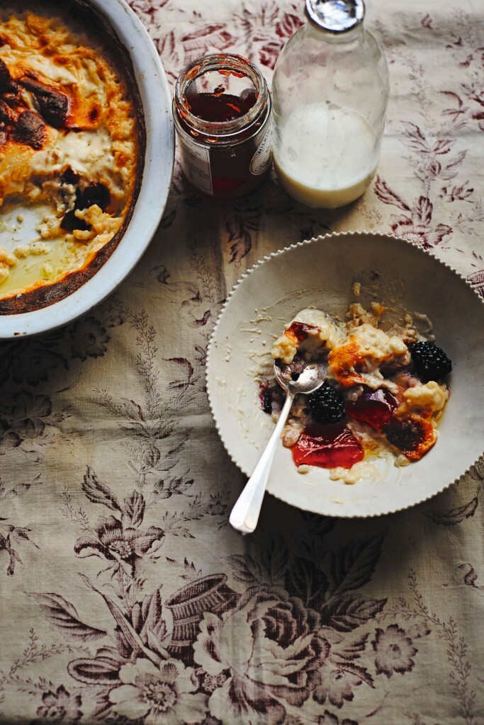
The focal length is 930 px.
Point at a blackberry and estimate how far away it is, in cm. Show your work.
Position in the image: (327, 404)
Edges: (318, 388), (335, 422)
Apparent size = sqrt((335 - 318)**2 + (422 - 388)**2) = 38 px
True size ~ 2.8 cm
Depth = focal length * true size / apparent size = 930 * 2.8 / 38 = 68.5 cm
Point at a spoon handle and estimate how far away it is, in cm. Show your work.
Position in the image: (259, 479)
Edges: (239, 530), (292, 394)
Apparent size = sqrt((292 - 239)**2 + (530 - 394)**2) = 146 px
True size ~ 10.2 cm
Depth = focal length * true size / apparent size = 930 * 10.2 / 146 = 65.0 cm
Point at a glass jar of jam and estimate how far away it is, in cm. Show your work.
Position in the image: (222, 125)
Edges: (217, 53), (230, 198)
Apparent size = sqrt((230 - 217)**2 + (198 - 53)**2) = 146 px
True size ~ 11.2 cm
Depth = focal length * true size / apparent size = 930 * 11.2 / 146 = 71.3 cm
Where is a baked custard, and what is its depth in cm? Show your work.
Position in the image: (360, 390)
Edges: (260, 384), (447, 396)
Apparent size = sqrt((447 - 260)**2 + (396 - 384)**2) = 187 px
True size ~ 13.8 cm
Depth = focal length * true size / apparent size = 930 * 13.8 / 187 = 68.6 cm
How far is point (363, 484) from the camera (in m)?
0.665
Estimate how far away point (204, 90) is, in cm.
72.0
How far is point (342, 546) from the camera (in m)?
0.693
